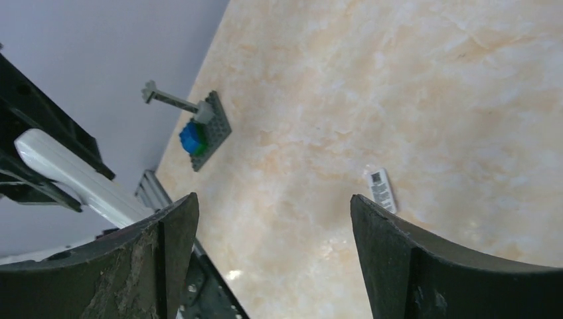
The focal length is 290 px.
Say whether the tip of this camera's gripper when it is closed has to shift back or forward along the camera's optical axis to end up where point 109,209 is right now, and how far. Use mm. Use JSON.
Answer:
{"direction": "forward", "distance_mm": 42}

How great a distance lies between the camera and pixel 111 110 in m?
0.67

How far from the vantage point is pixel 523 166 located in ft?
0.83

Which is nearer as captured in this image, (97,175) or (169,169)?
(97,175)

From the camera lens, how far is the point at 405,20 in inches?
14.14

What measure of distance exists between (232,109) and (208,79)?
139 millimetres

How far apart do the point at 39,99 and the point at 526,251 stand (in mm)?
396

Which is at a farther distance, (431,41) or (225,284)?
(225,284)

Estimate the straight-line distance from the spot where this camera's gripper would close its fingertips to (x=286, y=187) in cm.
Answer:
28.8

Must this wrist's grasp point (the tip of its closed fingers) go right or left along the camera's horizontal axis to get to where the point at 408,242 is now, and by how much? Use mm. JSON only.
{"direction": "right", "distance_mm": 42}

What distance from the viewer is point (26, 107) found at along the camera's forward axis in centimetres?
19.0

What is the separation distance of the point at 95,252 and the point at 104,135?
718mm

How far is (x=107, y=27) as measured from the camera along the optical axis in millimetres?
594

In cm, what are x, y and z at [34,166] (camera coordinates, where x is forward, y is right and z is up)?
(18.0, -15.7, -0.3)

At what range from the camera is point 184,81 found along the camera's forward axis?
2.416ft

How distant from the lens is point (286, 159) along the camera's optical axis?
44.8 cm

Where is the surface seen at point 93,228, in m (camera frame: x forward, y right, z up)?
(0.762, -0.503, -0.179)

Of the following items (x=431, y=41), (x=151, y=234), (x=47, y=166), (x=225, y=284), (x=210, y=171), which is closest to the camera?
(x=151, y=234)

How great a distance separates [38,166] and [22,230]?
677 mm

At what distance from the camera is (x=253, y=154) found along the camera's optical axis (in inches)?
19.76

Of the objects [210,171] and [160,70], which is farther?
[160,70]

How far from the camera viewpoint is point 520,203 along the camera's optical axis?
0.821 feet

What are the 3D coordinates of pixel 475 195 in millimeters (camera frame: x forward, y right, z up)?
(273, 187, -33)

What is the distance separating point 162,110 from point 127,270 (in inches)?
28.61

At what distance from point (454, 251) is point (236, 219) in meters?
0.44

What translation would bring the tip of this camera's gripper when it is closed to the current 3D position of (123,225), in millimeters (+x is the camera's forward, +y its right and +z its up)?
(49, -106, -24)

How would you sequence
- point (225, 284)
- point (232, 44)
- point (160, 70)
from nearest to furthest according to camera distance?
point (225, 284)
point (232, 44)
point (160, 70)
